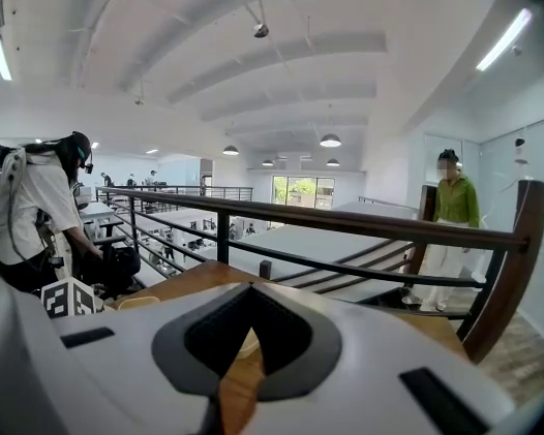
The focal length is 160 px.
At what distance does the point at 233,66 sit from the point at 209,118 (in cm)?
258.9

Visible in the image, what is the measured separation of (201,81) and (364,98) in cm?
448.4

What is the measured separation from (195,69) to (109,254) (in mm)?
4383

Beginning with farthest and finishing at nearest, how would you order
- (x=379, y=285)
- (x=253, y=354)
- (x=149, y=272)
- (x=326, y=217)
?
(x=379, y=285), (x=149, y=272), (x=326, y=217), (x=253, y=354)

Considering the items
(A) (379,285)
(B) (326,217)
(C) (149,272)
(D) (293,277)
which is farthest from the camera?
(D) (293,277)

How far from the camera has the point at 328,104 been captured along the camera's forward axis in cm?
397.5

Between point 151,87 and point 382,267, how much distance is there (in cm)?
656.8

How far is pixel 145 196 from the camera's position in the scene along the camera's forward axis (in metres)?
1.086

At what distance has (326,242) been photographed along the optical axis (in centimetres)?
219.8

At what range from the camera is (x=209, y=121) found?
16.262 feet

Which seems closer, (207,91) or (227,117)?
(207,91)

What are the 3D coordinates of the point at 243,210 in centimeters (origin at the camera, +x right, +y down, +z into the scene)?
(-13.6, -3.5, 74.2)

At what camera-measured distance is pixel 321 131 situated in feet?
17.977

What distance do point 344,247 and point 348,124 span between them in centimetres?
487.7

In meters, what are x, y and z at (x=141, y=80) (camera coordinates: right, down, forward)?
(-3.206, -3.514, 2.290)

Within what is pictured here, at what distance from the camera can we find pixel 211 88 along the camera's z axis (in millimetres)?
3437

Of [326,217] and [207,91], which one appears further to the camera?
[207,91]

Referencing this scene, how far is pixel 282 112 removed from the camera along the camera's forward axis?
4619mm

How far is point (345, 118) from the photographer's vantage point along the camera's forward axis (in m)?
4.515

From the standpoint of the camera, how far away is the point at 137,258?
1088 millimetres

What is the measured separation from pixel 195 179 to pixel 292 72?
4854mm

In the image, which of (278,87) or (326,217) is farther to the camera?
(278,87)

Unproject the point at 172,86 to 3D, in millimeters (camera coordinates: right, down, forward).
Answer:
(-2714, -3736, 3033)
